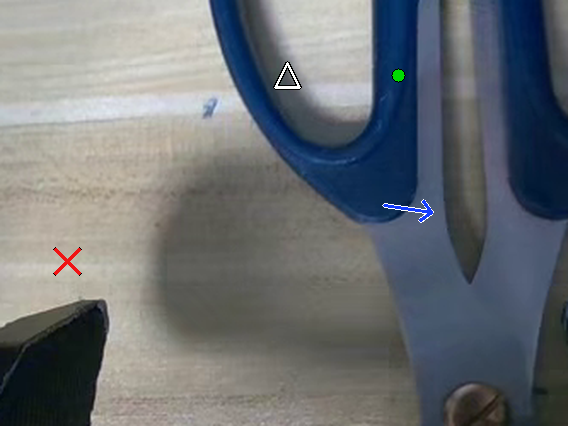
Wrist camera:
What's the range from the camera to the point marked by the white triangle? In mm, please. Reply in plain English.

The camera's distance to the point marked by the white triangle comes out to 120 millimeters.

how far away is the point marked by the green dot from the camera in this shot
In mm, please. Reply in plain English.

Along the camera's viewing axis, the point marked by the green dot is 110 millimeters out.

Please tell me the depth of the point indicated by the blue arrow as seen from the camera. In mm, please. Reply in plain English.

The camera's distance to the point indicated by the blue arrow comes out to 107 millimeters.

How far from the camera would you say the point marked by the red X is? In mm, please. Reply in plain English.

Along the camera's viewing axis, the point marked by the red X is 124 millimeters out.

